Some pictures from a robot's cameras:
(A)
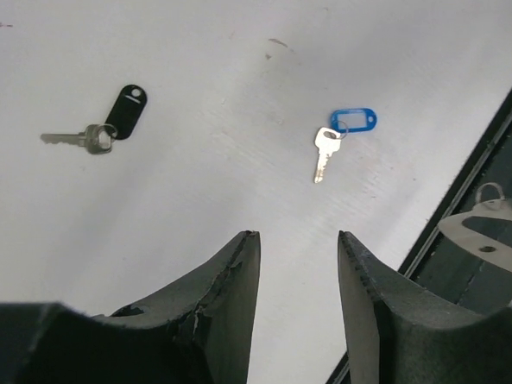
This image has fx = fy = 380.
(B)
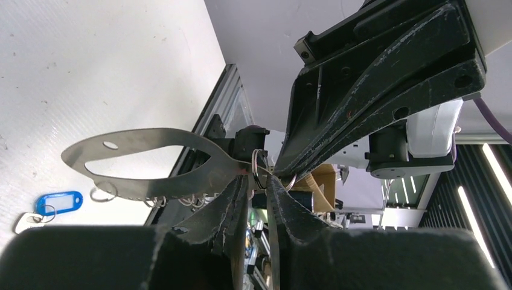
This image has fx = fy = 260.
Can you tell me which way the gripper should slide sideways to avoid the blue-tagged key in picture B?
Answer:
right
